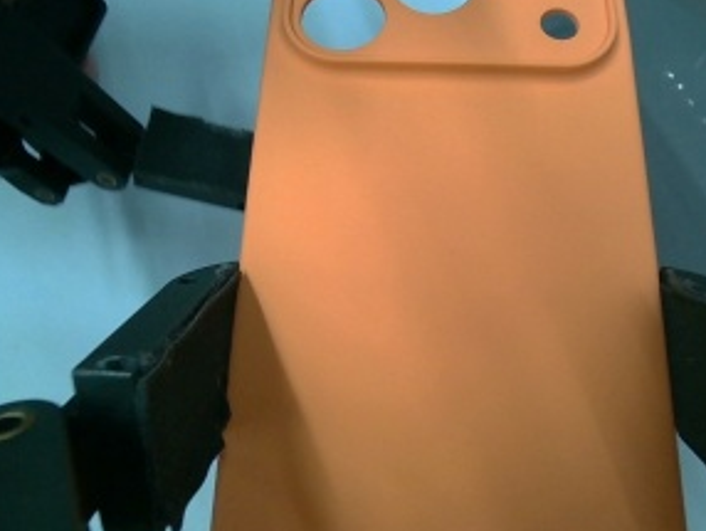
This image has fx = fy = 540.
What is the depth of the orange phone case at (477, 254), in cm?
8.4
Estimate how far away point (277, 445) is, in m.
0.08
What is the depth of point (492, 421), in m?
0.08
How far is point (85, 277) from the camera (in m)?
0.18
